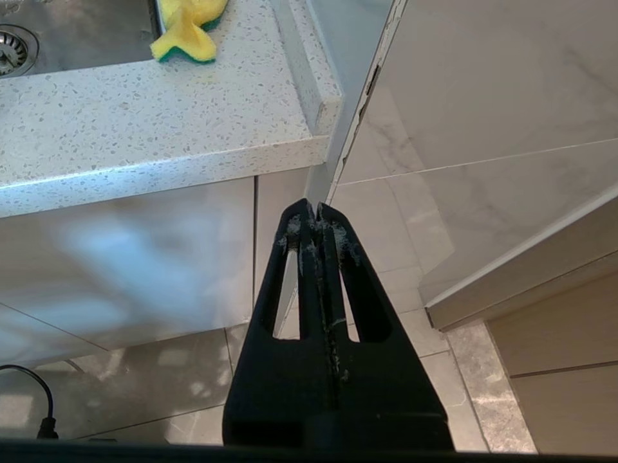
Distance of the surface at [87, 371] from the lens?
91.4 centimeters
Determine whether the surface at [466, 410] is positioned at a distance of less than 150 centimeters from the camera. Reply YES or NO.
YES
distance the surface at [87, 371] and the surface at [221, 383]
30.9 centimeters
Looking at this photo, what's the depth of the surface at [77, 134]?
28.8 centimeters
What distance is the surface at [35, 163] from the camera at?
27.5 centimeters
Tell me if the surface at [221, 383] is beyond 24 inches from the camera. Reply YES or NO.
YES
